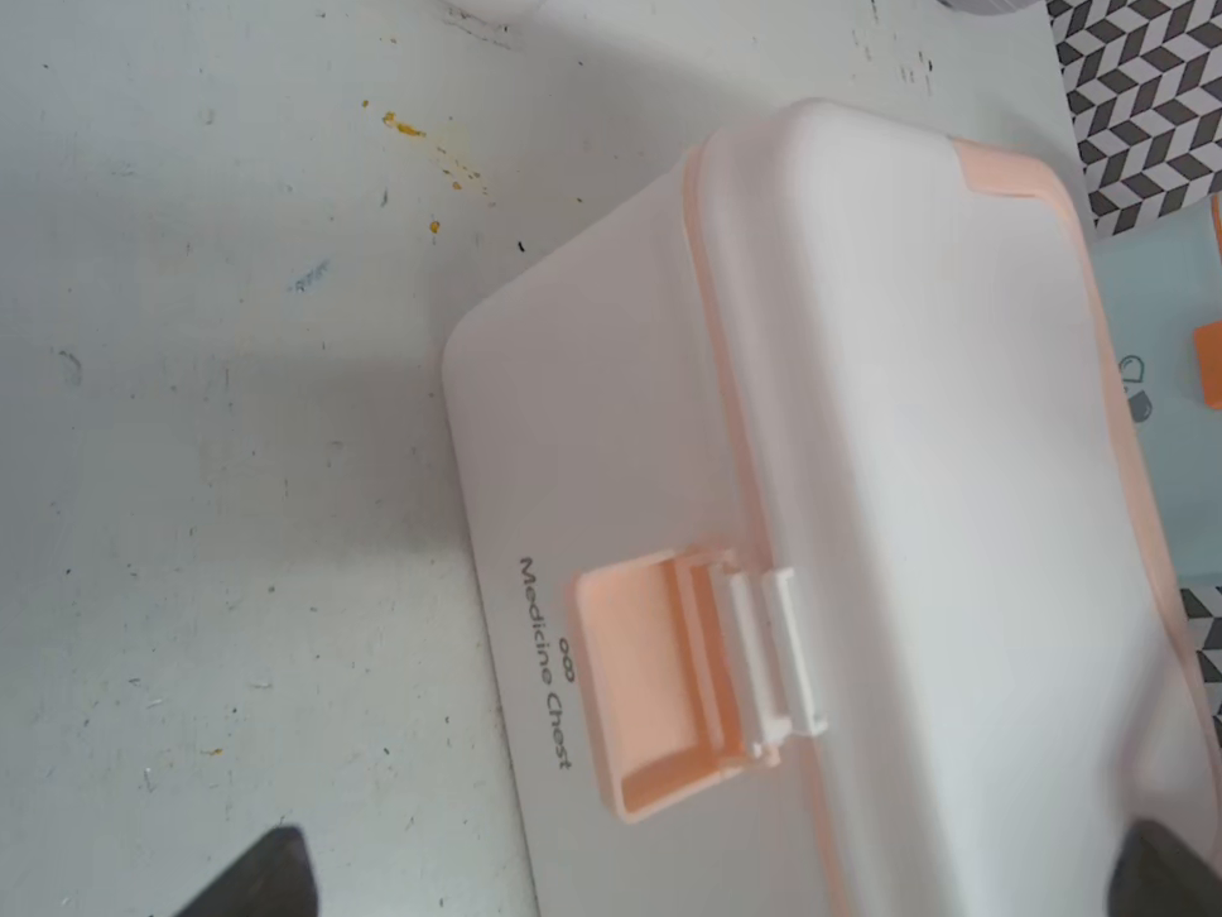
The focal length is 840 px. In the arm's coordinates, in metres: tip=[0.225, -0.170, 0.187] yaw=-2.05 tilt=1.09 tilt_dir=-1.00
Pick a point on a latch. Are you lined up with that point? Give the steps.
Latch: at (652, 682)
Spot straight below the gripper: (189, 790)
Error right in the picture: about 0.051 m
Error up in the picture: about 0.021 m
Picture right, in the arm's axes = (cos(yaw), sin(yaw)) = (cos(-2.05), sin(-2.05)) = (-0.461, -0.887)
Picture up, in the arm's axes = (-sin(yaw), cos(yaw)) = (0.887, -0.461)
Move = error right * picture right + error up * picture up = 0.051 * (-0.461, -0.887) + 0.021 * (0.887, -0.461) = (-0.005, -0.055) m
New position = tip + move = (0.225, -0.170) + (-0.005, -0.055) = (0.220, -0.225) m
Length of the move = sqrt((-0.005)^2 + (-0.055)^2) = 0.055 m
Lined up (within 0.02 m)? 0.055 >= 0.02, so no
